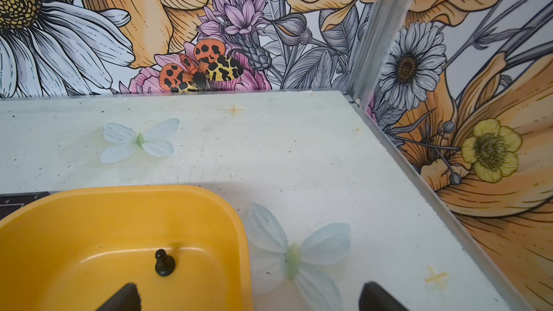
### If the gripper sweeps from the far right of the camera view to the far left, does it pass the black pawn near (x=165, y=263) after or before passing its current position?
after

### Which side of the black pawn do I put my fingers on to slide it closer to the gripper, left or right, in the camera view?
left

